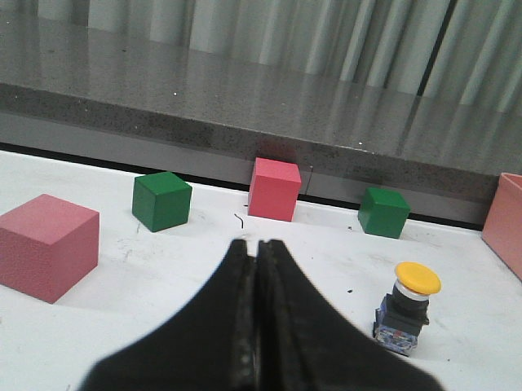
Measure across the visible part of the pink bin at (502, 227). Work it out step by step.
Actual size ≈ 11.8 cm
Opposite edges: (502, 173), (502, 259)
Apparent size = 259 - 173 = 86 px
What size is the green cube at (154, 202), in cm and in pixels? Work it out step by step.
Actual size ≈ 6.5 cm
Opposite edges: (132, 202), (189, 202)
Apparent size = 189 - 132 = 57 px
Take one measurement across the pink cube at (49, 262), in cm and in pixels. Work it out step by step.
Actual size ≈ 9.3 cm
Opposite edges: (49, 195), (49, 302)
Apparent size = 302 - 195 = 107 px
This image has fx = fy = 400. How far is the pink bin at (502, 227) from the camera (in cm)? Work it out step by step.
Distance = focal length × actual size / apparent size = 400 × 11.8 / 86 = 54.9 cm
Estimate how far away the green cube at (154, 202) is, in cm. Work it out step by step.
Distance = focal length × actual size / apparent size = 400 × 6.5 / 57 = 45.6 cm
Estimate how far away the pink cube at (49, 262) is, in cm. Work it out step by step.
Distance = focal length × actual size / apparent size = 400 × 9.3 / 107 = 34.8 cm
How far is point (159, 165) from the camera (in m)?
0.583
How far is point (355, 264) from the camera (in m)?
0.472
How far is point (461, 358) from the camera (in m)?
0.368
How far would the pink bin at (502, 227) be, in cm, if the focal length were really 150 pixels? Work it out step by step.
Distance = focal length × actual size / apparent size = 150 × 11.8 / 86 = 20.6 cm
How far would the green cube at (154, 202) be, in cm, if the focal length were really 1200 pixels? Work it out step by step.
Distance = focal length × actual size / apparent size = 1200 × 6.5 / 57 = 136.8 cm
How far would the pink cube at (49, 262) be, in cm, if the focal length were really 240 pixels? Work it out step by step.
Distance = focal length × actual size / apparent size = 240 × 9.3 / 107 = 20.9 cm
